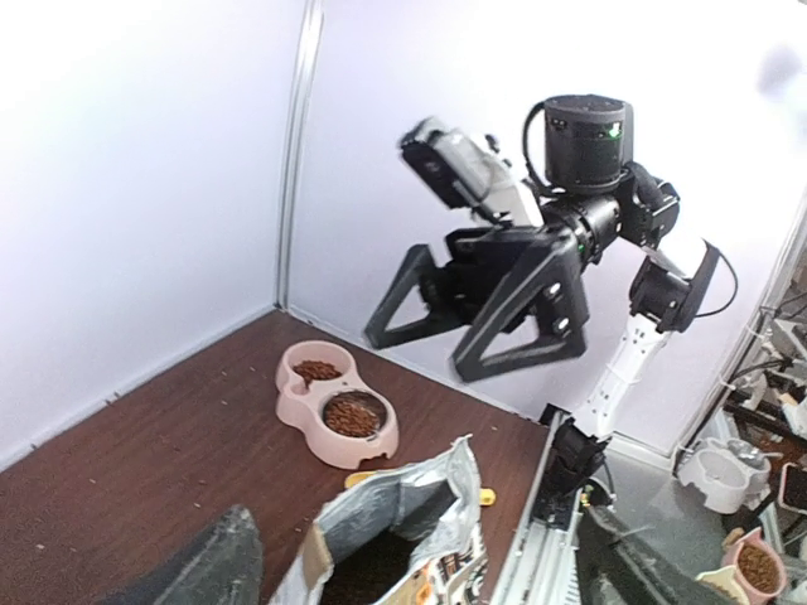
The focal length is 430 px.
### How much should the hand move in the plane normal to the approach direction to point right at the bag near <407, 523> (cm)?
0.8 centimetres left, then 21.7 centimetres down.

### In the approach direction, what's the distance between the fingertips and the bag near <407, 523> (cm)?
Approximately 17.1 centimetres.

